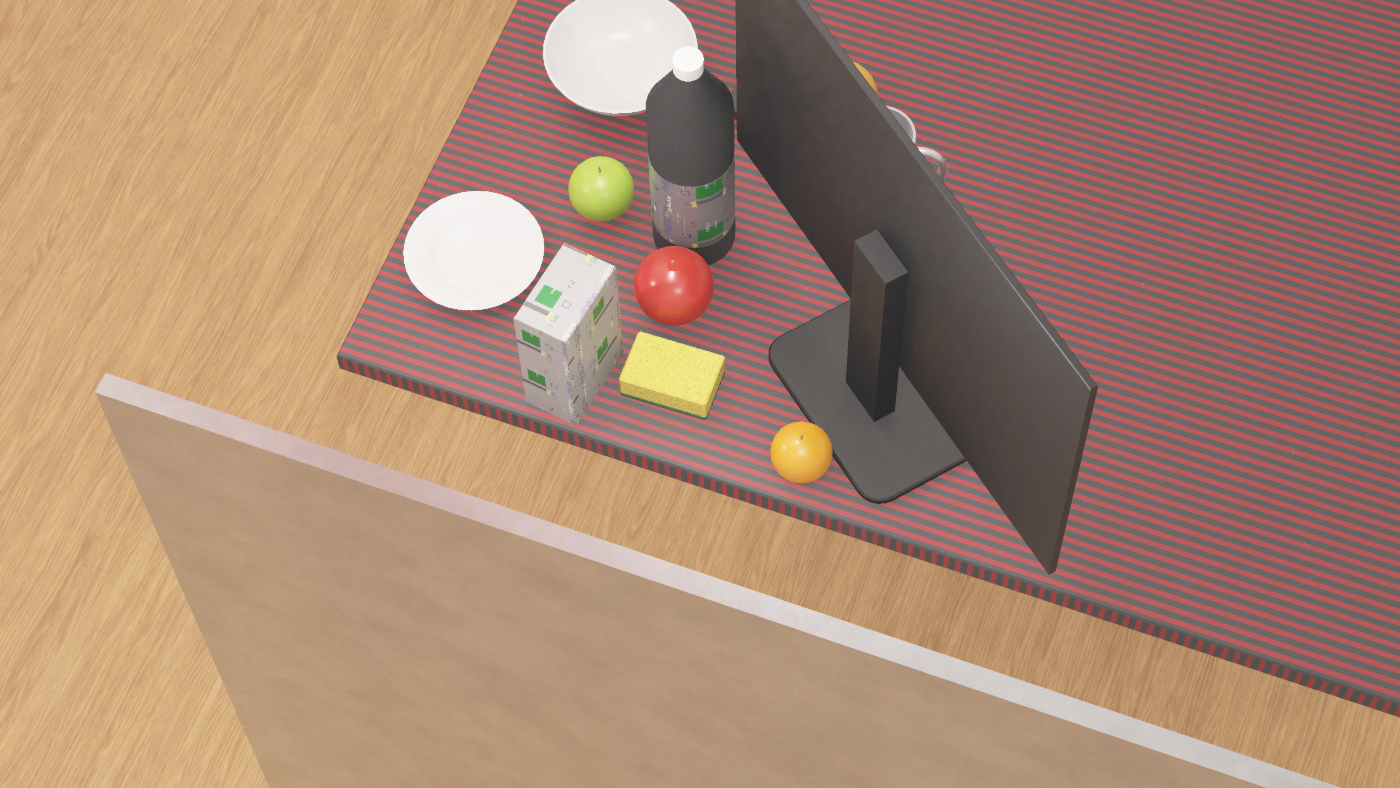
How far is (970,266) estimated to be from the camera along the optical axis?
2345 mm

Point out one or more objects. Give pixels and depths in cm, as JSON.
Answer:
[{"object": "plate", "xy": [473, 250], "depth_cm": 284.1}, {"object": "box", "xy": [569, 333], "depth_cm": 259.7}]

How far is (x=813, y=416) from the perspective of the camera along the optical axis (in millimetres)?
2730

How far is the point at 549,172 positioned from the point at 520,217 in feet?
0.24

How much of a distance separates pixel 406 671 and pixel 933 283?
0.62m

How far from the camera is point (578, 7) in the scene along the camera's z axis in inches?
116.07

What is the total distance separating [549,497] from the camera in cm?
369.5

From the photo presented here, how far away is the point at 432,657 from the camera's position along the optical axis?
2498 millimetres

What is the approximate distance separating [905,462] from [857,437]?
5.6cm

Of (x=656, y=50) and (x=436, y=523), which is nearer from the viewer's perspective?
(x=436, y=523)

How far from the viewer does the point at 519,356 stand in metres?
2.67

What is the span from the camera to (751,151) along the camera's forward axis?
276.4cm

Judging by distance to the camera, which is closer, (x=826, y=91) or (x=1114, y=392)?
(x=826, y=91)

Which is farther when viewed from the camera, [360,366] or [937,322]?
[360,366]

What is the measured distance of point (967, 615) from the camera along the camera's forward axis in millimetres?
3598

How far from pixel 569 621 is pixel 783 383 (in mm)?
539

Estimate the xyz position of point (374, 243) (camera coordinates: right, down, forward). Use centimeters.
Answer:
(-47.5, -22.0, 390.3)

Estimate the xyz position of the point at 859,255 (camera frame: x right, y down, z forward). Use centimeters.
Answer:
(15.0, -13.1, 251.9)
